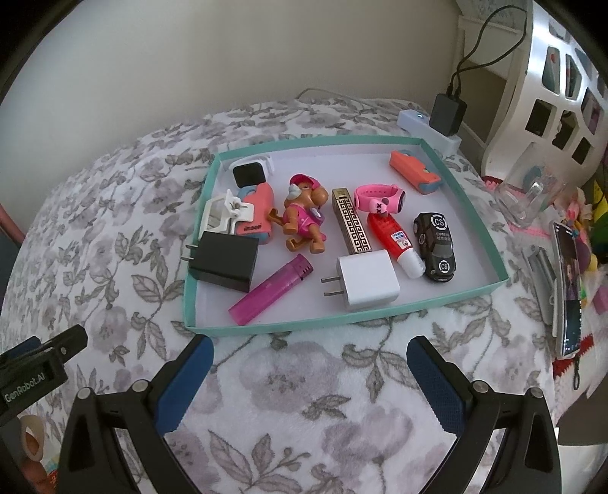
The depth of the surface at (x=291, y=78) is 0.390m.
The range from the camera to the surface at (x=340, y=130) is 0.328m.
The surface at (x=291, y=78) and the surface at (x=401, y=238) are 0.452m apart.
Going straight from the surface at (x=402, y=92) to the surface at (x=320, y=217) covers 0.479m.
The surface at (x=402, y=92) sits 0.409m from the camera.
